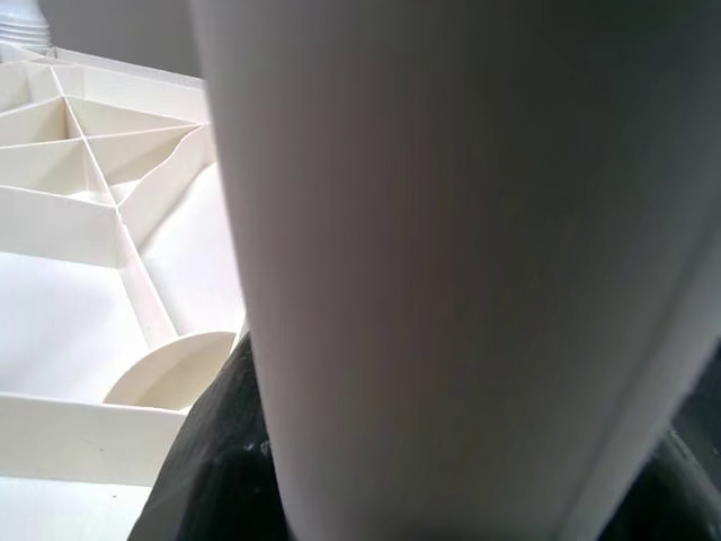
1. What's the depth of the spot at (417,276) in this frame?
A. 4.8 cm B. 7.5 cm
A
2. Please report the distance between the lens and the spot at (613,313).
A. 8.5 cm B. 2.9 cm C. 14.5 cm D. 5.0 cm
D
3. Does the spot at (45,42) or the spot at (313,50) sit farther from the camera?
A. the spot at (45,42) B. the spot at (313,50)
A
